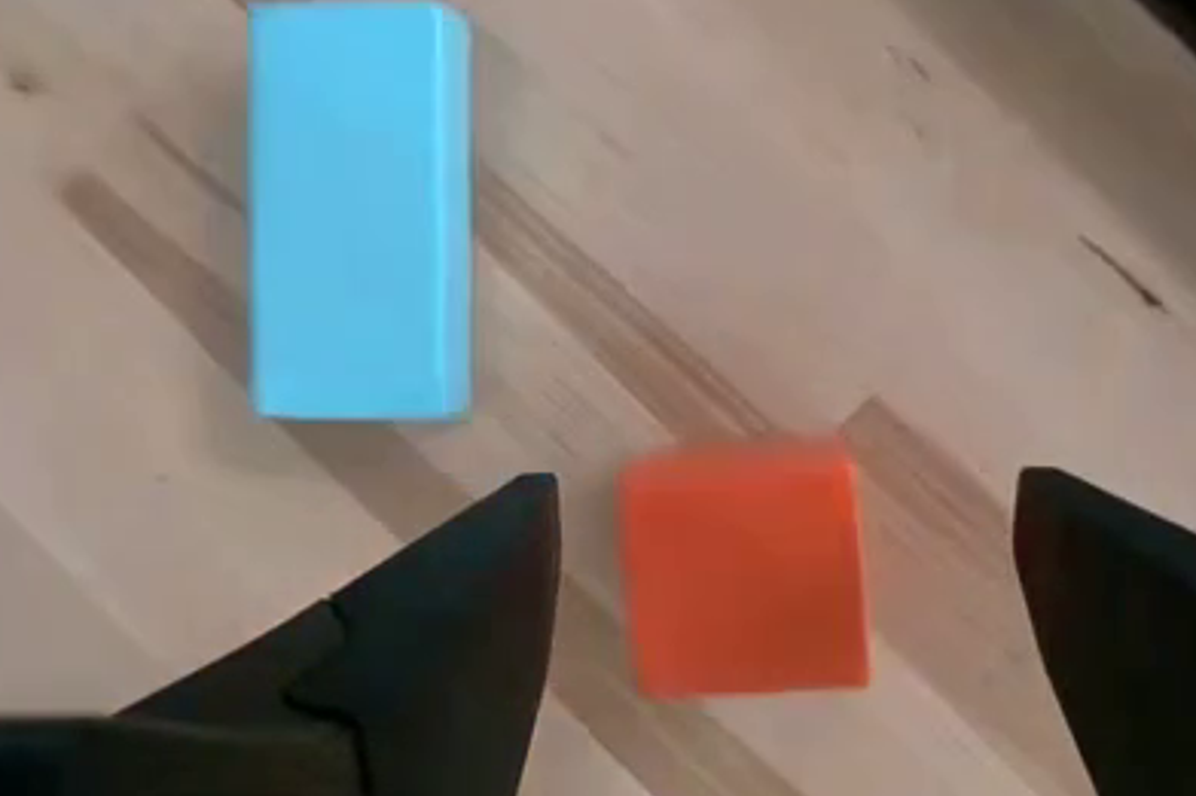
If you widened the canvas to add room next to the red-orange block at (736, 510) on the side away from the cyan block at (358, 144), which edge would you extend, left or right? Right
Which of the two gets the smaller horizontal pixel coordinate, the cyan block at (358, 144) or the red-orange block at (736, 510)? The cyan block
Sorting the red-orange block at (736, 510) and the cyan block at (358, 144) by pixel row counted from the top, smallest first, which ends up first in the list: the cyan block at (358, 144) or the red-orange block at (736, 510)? The cyan block
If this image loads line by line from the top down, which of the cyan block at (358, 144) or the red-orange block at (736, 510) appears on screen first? The cyan block
